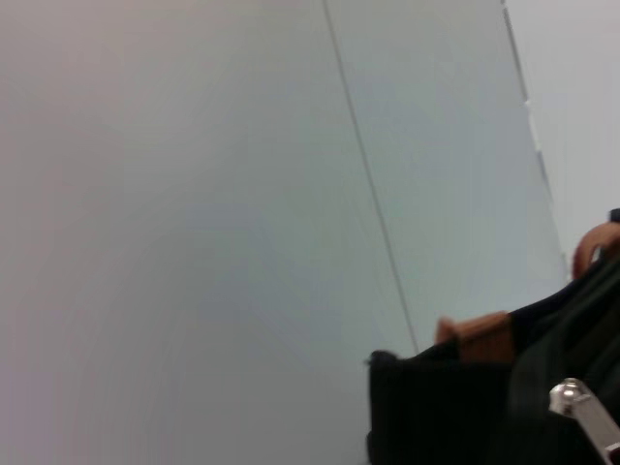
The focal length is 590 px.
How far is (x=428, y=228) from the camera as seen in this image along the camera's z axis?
694 mm

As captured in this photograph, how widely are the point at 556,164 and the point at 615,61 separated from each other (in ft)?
0.51

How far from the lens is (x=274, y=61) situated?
0.55m

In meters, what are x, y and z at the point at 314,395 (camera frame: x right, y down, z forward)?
(0.010, 0.152, 0.559)

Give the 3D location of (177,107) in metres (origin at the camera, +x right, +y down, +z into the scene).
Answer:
(-0.102, -0.104, 0.481)

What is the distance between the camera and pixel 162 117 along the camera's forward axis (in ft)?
1.54

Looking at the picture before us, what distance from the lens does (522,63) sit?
853 mm

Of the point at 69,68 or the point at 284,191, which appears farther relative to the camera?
the point at 284,191

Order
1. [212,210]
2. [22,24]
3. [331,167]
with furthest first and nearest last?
[331,167] → [212,210] → [22,24]

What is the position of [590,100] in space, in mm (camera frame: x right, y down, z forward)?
(390, -184, 811)

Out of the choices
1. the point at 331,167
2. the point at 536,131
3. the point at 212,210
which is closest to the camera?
the point at 212,210

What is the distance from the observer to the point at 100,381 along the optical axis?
0.43 metres

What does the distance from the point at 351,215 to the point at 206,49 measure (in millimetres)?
217

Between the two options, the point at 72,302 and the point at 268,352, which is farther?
the point at 268,352

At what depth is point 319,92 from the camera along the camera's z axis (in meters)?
0.59

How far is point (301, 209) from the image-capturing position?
564mm

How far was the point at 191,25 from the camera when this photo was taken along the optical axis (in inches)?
19.44

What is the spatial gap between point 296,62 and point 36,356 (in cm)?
34.7

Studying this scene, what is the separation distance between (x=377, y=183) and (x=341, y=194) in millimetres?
58

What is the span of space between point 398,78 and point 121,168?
35.6 cm

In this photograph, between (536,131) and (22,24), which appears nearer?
(22,24)

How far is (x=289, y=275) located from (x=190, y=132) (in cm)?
15.9

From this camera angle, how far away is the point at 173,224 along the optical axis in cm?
47.3
